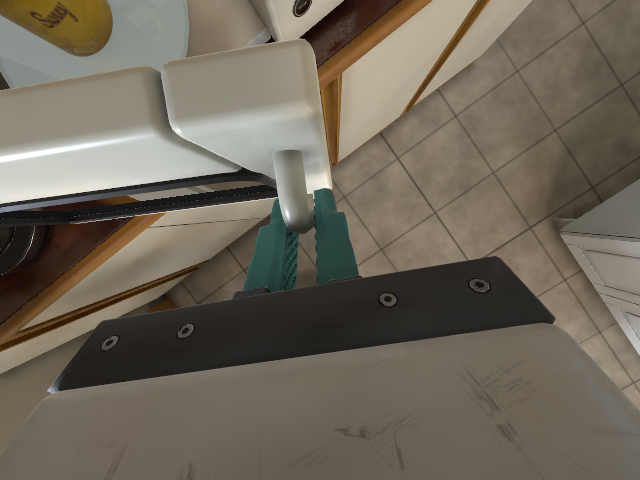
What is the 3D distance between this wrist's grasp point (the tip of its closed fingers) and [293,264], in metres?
0.048

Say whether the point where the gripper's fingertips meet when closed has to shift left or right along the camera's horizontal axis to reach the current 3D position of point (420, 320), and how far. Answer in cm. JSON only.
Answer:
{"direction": "right", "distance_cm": 2.9}

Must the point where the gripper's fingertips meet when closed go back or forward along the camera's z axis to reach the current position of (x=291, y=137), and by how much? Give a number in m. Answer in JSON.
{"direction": "back", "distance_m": 0.069}

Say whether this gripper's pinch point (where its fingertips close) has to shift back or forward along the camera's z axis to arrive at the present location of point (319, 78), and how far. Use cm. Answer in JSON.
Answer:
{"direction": "forward", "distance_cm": 16.0}

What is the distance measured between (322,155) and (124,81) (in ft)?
0.235

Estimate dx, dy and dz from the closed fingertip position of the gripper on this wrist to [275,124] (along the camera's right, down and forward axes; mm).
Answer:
(-4, -12, -82)

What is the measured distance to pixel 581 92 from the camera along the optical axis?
3.589ft

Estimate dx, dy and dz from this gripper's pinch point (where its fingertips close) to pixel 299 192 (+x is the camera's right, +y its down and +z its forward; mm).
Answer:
(0, 1, -52)

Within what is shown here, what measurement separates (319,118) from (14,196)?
15.3 cm

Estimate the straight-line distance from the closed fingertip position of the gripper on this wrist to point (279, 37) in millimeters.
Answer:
236

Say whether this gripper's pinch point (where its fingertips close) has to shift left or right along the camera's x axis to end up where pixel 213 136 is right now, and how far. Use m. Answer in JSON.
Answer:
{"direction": "left", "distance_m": 0.022}

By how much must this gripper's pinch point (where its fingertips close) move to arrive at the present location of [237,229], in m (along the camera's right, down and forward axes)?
(-0.310, -0.021, 0.831)

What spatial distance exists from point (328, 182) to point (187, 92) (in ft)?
0.527

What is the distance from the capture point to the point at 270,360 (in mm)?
54

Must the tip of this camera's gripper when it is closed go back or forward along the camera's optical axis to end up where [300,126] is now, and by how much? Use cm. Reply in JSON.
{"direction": "back", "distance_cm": 7.8}

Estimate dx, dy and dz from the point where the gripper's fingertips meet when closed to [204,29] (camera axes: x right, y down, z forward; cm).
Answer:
(-12.1, -21.6, 13.3)

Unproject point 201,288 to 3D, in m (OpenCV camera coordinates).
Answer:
(-0.605, 0.248, 1.300)

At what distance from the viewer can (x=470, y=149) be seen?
3.763 feet

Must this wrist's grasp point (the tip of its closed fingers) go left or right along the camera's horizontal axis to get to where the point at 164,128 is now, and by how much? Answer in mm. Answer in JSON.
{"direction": "left", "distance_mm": 34}

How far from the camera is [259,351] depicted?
5.5cm
